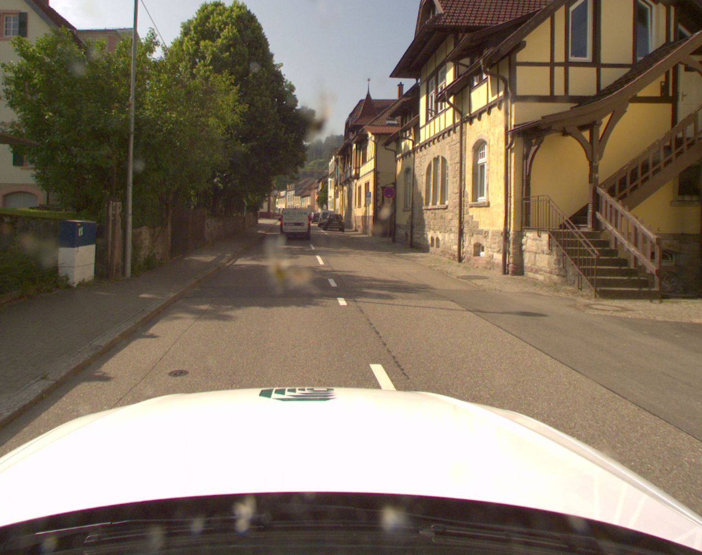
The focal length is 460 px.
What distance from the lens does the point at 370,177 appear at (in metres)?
34.7

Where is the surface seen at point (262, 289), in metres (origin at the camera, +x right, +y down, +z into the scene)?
(-1.75, 0.22, 8.82)

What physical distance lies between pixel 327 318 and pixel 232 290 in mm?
3035

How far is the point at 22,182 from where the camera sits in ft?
67.0

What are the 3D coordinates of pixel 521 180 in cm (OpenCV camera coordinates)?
(433, -253, 1235)

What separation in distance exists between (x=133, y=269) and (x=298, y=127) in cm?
1787

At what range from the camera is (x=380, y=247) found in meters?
21.6

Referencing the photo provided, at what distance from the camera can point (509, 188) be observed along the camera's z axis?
41.1 ft

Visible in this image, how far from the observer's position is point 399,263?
14.7 m

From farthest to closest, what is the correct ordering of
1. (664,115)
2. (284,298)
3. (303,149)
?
(303,149)
(664,115)
(284,298)

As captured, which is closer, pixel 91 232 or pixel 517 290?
pixel 91 232

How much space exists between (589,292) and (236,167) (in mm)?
17631

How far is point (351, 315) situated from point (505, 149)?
792 cm

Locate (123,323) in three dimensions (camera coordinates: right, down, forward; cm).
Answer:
(-298, 60, 573)

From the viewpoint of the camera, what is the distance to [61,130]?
27.8ft

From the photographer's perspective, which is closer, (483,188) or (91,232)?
(91,232)

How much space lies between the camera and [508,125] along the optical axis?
12.3 m

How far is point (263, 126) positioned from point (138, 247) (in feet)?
47.9

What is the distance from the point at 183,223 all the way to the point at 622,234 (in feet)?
38.6

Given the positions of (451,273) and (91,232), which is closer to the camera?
(91,232)

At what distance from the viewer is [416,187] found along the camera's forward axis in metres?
21.8

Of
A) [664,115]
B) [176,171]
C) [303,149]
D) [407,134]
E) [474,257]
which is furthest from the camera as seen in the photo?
[303,149]

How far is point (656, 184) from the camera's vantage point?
37.9 ft
